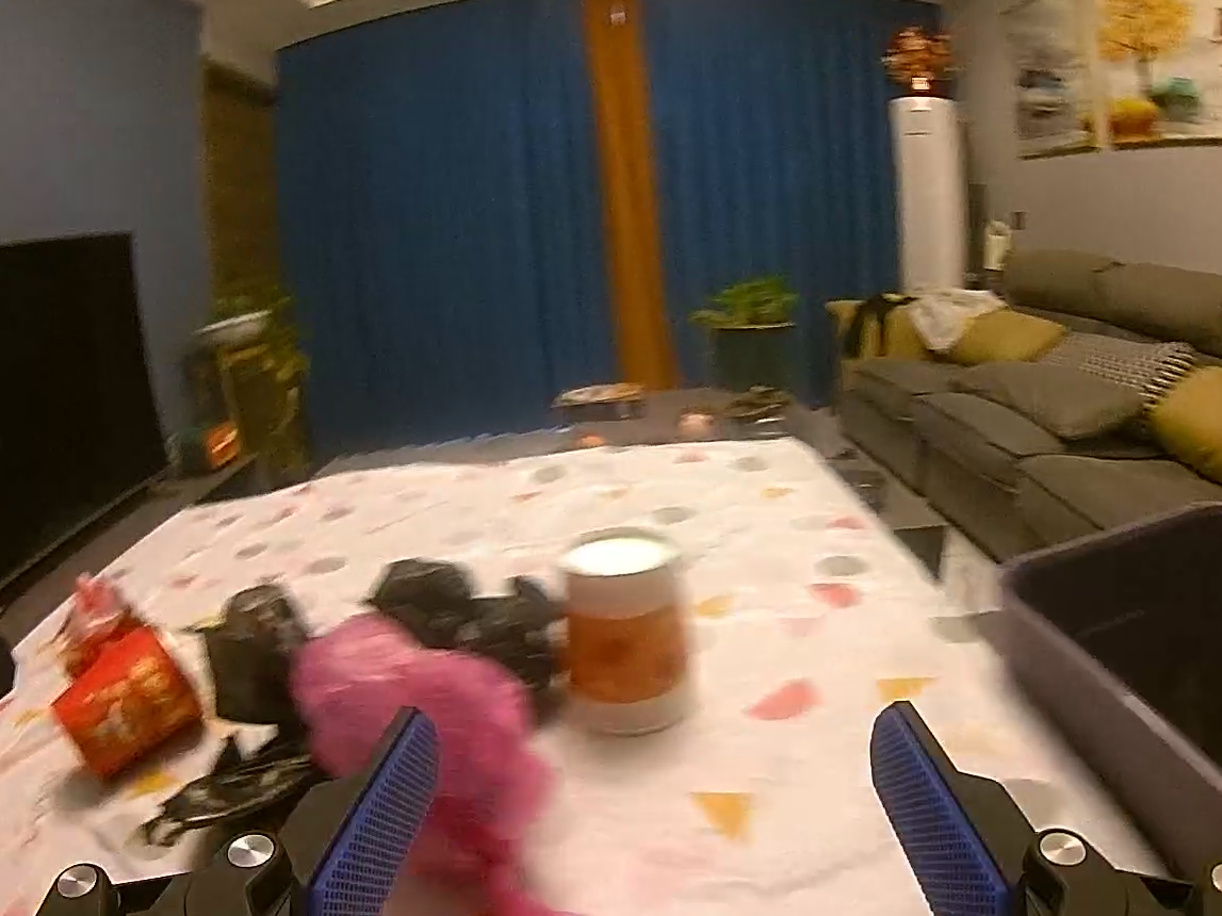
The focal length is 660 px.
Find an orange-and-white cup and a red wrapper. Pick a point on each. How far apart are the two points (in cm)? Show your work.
Orange-and-white cup: pixel (629, 643), depth ≈ 29.0 cm
Red wrapper: pixel (131, 697), depth ≈ 26.7 cm
Offset across the image ≈ 27.3 cm
Depth offset = 29.0 - 26.7 = 2.3 cm
Straight-line distance = √(offset across the image² + depth offset²) = √(27.3² + 2.3²) = 27.4 cm
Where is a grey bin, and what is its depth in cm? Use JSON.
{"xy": [1208, 643], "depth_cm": 33.3}
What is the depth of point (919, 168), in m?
2.726
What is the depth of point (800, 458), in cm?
65.9
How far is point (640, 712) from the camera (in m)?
0.302
